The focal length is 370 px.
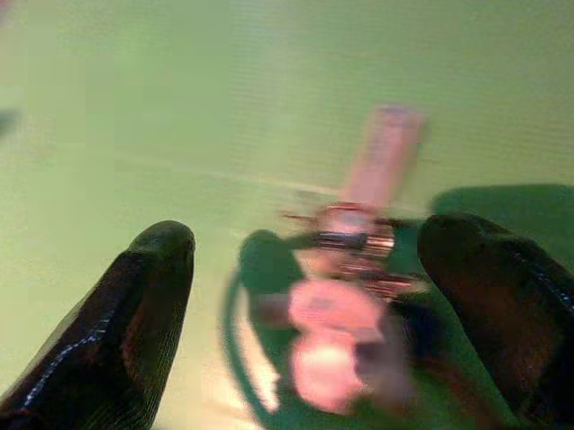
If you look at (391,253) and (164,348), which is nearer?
(164,348)

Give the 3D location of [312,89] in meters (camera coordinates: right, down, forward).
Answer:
(0.010, -0.049, 0.143)

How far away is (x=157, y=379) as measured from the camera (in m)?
0.074

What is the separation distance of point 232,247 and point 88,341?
0.074 meters

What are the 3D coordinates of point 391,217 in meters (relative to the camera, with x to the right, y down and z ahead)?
(0.034, 0.001, 0.119)

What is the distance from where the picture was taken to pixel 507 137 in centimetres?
12.0

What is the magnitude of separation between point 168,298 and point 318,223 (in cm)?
6.0

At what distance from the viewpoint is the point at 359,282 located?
0.113 metres

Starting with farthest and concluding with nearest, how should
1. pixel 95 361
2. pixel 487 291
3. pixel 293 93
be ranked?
pixel 293 93 → pixel 487 291 → pixel 95 361

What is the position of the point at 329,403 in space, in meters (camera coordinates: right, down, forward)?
(0.011, 0.048, 0.092)

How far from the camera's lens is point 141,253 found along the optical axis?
0.247 ft

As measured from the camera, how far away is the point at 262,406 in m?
0.110

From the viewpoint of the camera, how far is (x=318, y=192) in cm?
12.8

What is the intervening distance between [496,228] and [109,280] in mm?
84

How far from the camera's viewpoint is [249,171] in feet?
0.454

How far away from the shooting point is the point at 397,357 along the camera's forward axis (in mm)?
95

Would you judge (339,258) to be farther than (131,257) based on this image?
Yes

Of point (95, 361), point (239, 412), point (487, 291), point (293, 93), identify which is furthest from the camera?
point (293, 93)

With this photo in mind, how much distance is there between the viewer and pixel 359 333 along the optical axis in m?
0.096

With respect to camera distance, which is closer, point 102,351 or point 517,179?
point 102,351

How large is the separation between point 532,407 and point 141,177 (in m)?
0.141

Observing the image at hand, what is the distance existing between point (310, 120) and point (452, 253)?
0.243ft

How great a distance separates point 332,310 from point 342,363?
0.014 metres
